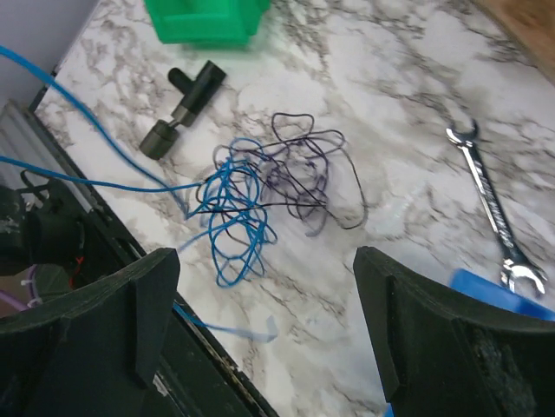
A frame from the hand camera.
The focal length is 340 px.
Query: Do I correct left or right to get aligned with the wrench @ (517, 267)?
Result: right
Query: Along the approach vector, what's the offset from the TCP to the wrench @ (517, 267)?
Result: about 4.9 centimetres
